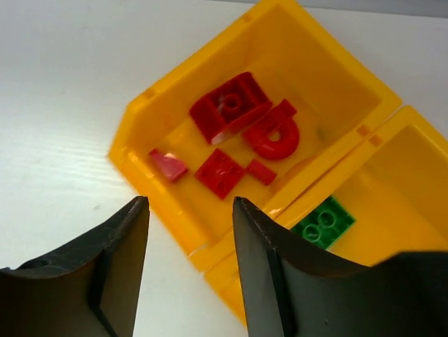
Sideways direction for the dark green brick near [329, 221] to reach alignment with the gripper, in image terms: left.
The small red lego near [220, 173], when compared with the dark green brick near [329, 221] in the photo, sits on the left.
